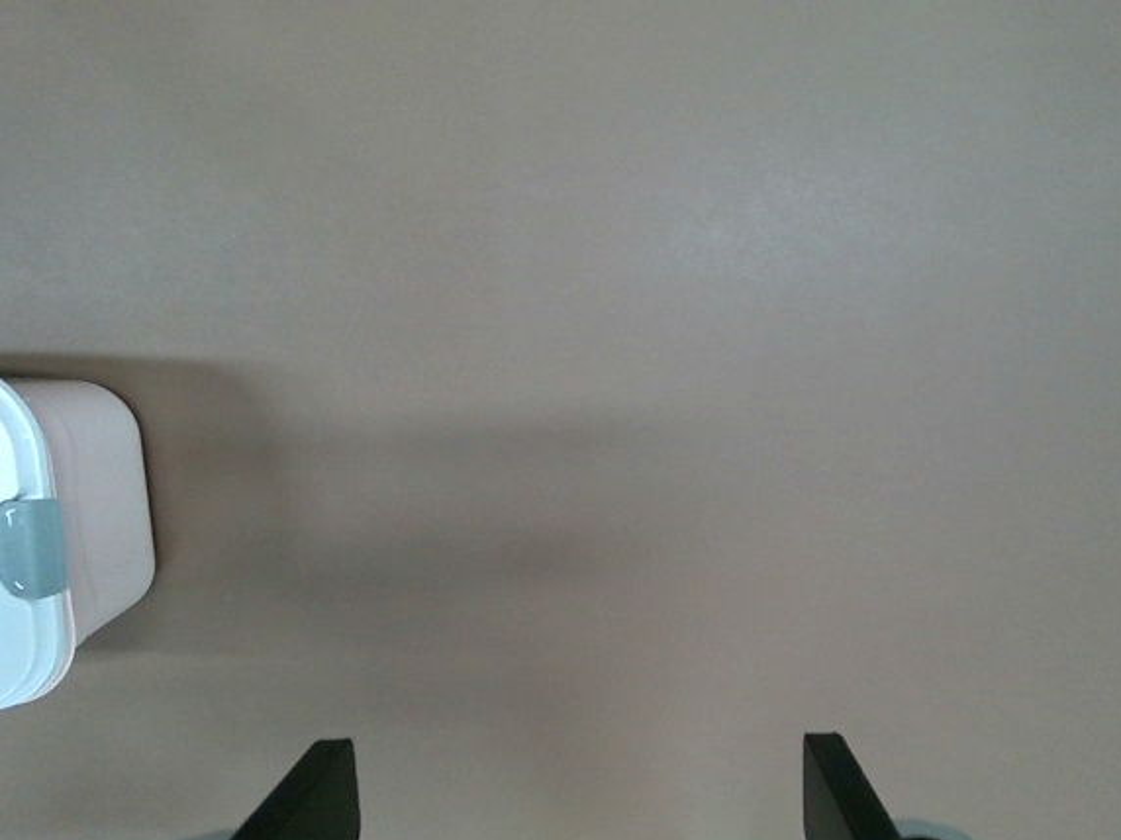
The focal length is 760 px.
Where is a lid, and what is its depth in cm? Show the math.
Location: (36, 631)
Edges: (37, 421), (37, 696)
Apparent size = 696 − 421 = 275 px
Physical size ≈ 18.9 cm
Distance from the camera = focal length × physical size / apparent size = 760 × 18.9 / 275 = 52.2 cm
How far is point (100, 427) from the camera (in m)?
0.569
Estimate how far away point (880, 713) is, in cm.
66.0
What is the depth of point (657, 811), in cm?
68.9
